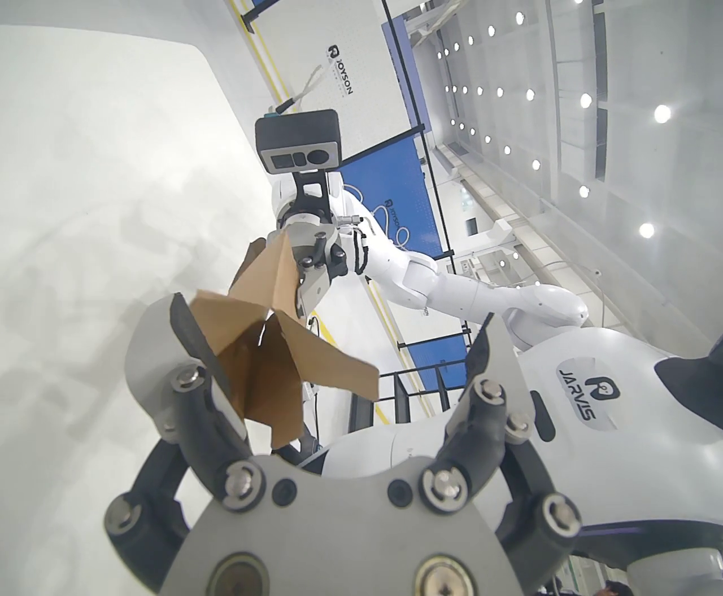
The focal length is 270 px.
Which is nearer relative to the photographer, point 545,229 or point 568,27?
point 568,27

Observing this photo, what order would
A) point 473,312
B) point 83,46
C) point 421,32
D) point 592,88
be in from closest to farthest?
point 83,46 < point 473,312 < point 592,88 < point 421,32

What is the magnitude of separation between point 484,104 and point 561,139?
86.84 inches

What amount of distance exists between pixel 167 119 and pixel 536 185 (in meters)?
6.466

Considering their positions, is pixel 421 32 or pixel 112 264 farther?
pixel 421 32

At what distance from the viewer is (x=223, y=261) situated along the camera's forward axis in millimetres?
440

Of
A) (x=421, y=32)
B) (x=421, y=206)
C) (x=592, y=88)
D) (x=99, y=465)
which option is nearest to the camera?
(x=99, y=465)

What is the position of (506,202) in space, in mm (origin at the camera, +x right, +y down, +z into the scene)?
(3505, -2194, 5758)

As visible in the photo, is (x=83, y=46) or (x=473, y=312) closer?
(x=83, y=46)

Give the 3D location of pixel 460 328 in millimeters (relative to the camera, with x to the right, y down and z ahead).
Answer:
(1577, 346, 3683)

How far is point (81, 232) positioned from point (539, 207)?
258.15 inches

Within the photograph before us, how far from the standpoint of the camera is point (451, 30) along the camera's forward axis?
5199 mm

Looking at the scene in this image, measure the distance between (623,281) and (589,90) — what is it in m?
2.740

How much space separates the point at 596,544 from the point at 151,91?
819 mm

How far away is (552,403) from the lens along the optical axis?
12.97 inches

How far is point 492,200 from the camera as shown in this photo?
5.894 m

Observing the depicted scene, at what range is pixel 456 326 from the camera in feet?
12.074

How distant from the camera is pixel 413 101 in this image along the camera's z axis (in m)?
2.327

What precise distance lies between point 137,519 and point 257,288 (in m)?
0.112

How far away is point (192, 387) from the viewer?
72 millimetres

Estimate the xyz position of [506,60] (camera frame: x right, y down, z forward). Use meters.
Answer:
(2.891, -4.339, 4.490)

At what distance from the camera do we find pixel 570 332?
0.403 meters

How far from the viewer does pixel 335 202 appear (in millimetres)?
338
